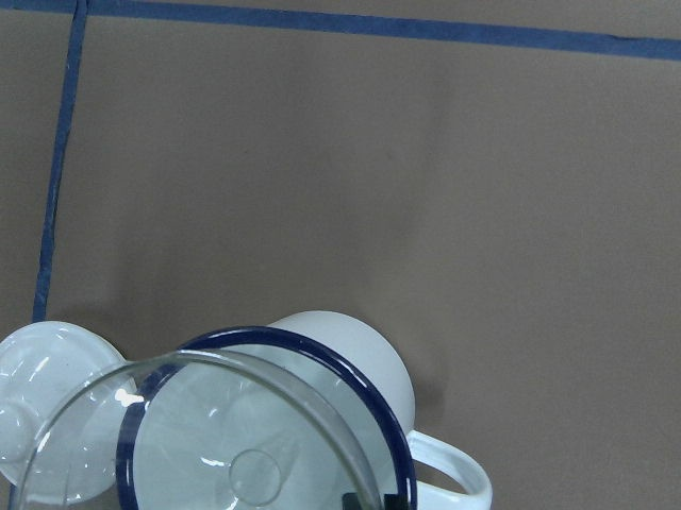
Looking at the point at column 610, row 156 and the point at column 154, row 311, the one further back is the point at column 154, row 311.
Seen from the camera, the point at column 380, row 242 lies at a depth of 10 in.
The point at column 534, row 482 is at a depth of 10 in.
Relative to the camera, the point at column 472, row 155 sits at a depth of 10 in.
